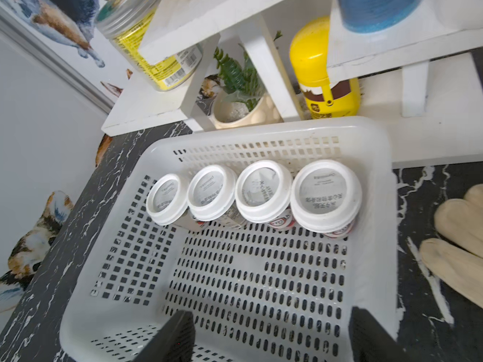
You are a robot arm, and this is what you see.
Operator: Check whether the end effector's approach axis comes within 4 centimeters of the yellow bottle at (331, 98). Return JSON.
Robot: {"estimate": false}
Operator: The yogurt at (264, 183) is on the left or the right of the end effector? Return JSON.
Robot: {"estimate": "left"}
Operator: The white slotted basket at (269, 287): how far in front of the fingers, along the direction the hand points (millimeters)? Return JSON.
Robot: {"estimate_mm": 155}
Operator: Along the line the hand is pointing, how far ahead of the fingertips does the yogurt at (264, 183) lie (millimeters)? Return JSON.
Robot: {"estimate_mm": 194}
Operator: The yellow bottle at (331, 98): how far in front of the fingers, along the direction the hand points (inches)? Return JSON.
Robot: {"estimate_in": 10.3}
